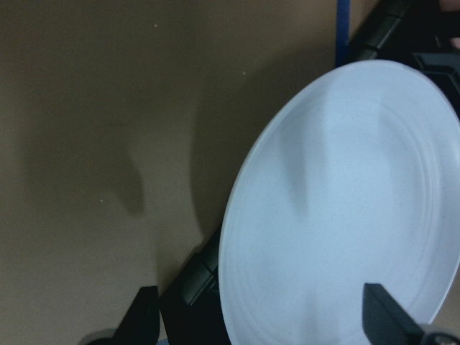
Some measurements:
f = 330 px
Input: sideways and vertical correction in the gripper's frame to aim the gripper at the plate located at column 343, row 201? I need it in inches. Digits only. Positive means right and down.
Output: [+2.4, -1.3]
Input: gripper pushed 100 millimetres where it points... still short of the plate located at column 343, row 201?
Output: no
